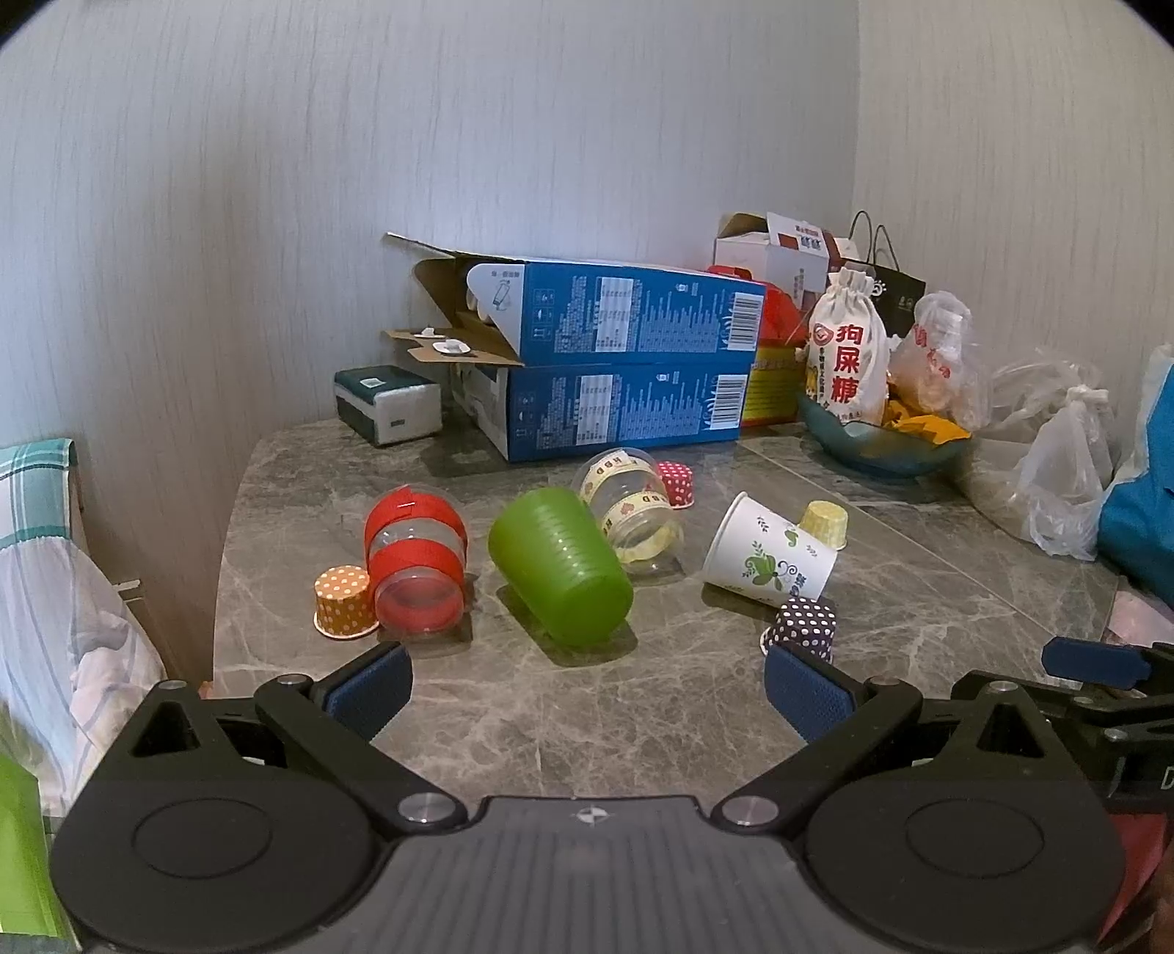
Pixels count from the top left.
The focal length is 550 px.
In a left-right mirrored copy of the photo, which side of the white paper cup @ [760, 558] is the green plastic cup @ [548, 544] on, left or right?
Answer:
right
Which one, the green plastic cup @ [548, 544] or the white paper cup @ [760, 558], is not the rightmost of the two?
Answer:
the green plastic cup
